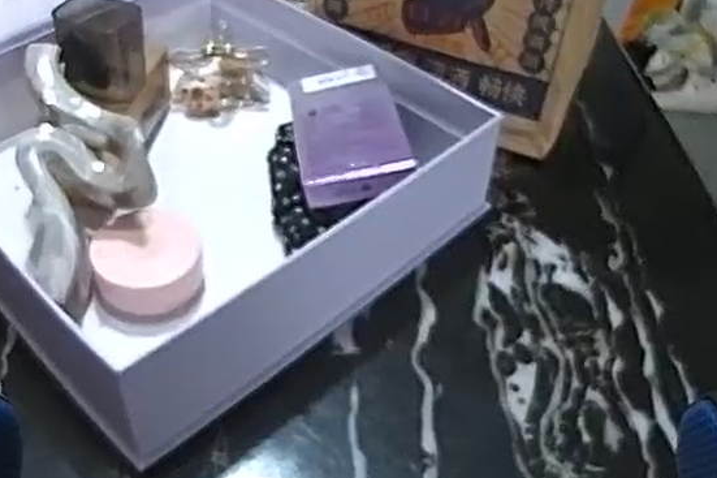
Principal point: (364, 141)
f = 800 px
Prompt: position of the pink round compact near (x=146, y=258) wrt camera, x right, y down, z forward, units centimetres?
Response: -8.8, 4.3, 33.4

